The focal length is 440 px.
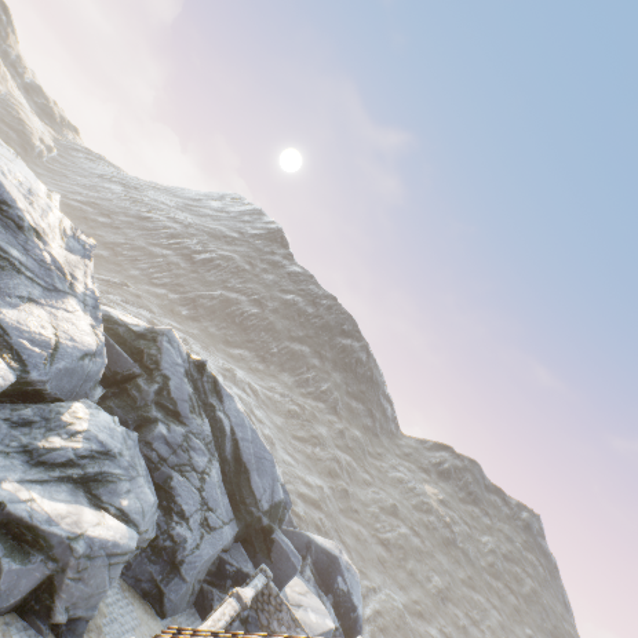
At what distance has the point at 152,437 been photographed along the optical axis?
63.2 feet

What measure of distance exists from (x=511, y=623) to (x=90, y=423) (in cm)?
8972

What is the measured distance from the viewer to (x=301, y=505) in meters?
50.5

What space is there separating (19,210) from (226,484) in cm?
1598

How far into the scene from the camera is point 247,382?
7195 centimetres

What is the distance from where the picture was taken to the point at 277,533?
23.6m

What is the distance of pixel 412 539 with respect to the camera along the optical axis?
73.4 meters

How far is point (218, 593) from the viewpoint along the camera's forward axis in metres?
20.2

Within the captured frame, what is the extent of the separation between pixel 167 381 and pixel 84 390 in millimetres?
5571

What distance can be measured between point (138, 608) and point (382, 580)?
4757 centimetres

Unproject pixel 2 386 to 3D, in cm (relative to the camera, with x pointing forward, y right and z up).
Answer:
(1115, -839, -178)

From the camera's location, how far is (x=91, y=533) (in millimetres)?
12153

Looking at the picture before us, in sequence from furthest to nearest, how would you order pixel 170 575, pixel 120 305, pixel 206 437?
1. pixel 120 305
2. pixel 206 437
3. pixel 170 575

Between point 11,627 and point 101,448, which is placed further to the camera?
point 101,448

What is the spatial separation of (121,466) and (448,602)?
66.3 meters

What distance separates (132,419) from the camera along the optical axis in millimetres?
20013

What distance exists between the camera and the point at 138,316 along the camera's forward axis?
64.0 metres

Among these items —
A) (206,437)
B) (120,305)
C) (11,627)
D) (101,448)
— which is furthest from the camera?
(120,305)

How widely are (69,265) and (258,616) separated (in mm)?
17488

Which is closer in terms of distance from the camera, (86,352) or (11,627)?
(11,627)

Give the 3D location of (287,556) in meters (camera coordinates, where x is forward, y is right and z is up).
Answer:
(23.49, -1.78, -12.17)

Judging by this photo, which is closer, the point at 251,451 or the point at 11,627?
the point at 11,627

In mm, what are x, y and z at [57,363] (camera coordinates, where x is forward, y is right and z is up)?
(13885, -8589, -1433)
